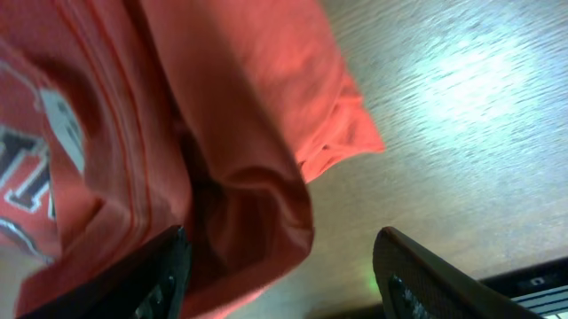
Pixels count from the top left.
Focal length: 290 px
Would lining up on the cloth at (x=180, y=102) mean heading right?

No

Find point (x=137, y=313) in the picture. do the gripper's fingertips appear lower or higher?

Higher

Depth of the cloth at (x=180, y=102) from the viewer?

14.3 centimeters

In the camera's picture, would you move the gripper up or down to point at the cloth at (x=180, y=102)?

Up

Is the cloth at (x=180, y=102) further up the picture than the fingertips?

Yes

